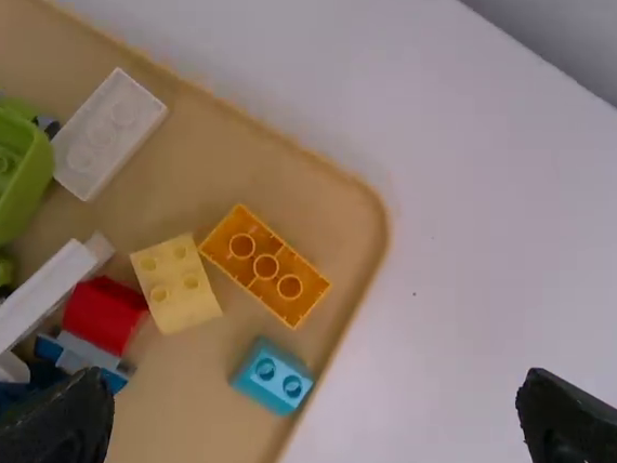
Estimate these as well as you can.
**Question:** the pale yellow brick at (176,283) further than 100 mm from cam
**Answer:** Yes.

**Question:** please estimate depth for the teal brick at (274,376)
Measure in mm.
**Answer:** 208 mm.

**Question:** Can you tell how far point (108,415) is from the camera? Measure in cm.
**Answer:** 9.5 cm.

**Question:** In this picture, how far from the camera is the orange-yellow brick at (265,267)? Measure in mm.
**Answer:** 220 mm.

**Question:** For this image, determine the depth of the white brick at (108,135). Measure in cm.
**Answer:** 22.0 cm.

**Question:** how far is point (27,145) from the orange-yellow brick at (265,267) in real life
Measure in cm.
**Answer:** 12.6 cm.

